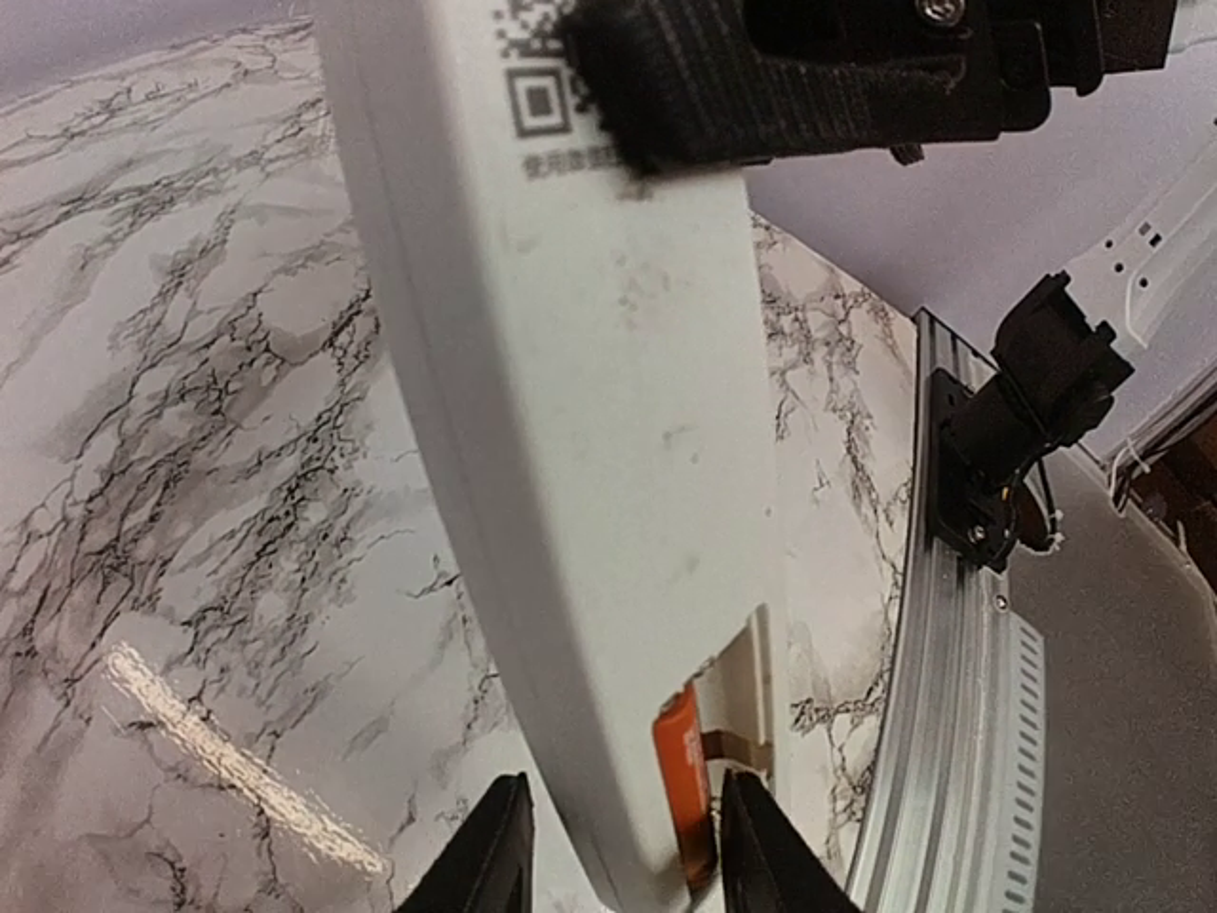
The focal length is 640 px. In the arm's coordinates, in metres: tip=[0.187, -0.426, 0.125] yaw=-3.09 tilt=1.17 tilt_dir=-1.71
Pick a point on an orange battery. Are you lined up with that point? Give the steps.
Orange battery: pixel (683, 780)
Spot straight below the gripper: (626, 803)
Error right in the picture ≈ -0.003 m
Error up in the picture ≈ -0.002 m
Picture right, in the arm's axes = (cos(yaw), sin(yaw)) = (cos(-3.09), sin(-3.09)) = (-0.999, -0.052)
Picture up, in the arm's axes = (-sin(yaw), cos(yaw)) = (0.052, -0.999)
Move = error right × picture right + error up × picture up = -0.003 × (-0.999, -0.052) + (-0.002) × (0.052, -0.999) = (0.003, 0.002) m
Target = tip + move = (0.187, -0.426) + (0.003, 0.002) = (0.190, -0.424) m
Length of the move = √(0.003² + 0.002²) = 0.004 m
Lined up (within 0.02 m)? 0.004 < 0.02, so yes
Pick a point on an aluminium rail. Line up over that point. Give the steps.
Aluminium rail: pixel (951, 723)
Spot straight below the gripper: (626, 803)
Error right in the picture ≈ 0.228 m
Error up in the picture ≈ 0.063 m
Picture right, in the arm's axes = (cos(yaw), sin(yaw)) = (cos(-3.09), sin(-3.09)) = (-0.999, -0.052)
Picture up, in the arm's axes = (-sin(yaw), cos(yaw)) = (0.052, -0.999)
Move = error right × picture right + error up × picture up = 0.228 × (-0.999, -0.052) + 0.063 × (0.052, -0.999) = (-0.224, -0.075) m
Target = tip + move = (0.187, -0.426) + (-0.224, -0.075) = (-0.037, -0.501) m
Length of the move = √((-0.224)² + (-0.075)²) = 0.236 m
Already lined up (within 0.02 m)? 0.236 ≥ 0.02, so no
